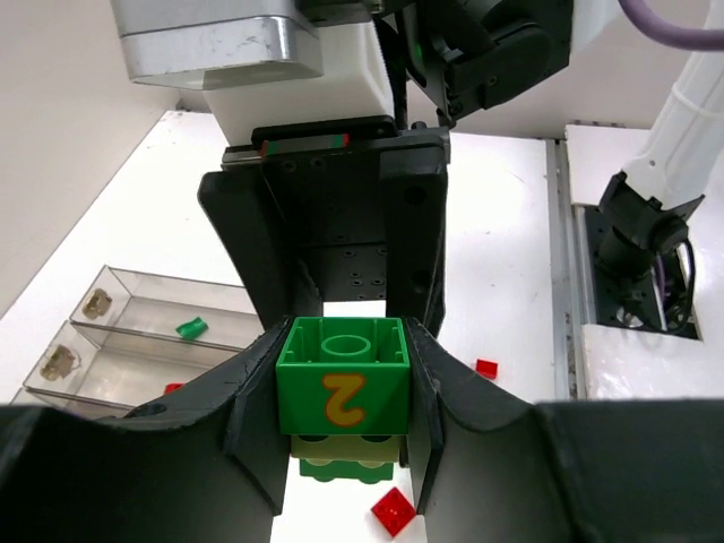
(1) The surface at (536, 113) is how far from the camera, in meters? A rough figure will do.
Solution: 0.74 m
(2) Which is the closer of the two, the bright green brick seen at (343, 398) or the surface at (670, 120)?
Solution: the bright green brick seen at (343, 398)
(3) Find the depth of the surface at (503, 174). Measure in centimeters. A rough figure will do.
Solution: 69 cm
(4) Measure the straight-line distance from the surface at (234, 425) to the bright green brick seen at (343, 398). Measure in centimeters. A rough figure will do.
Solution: 3 cm
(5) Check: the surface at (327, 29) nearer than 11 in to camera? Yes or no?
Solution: yes
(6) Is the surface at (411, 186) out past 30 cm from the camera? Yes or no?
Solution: no
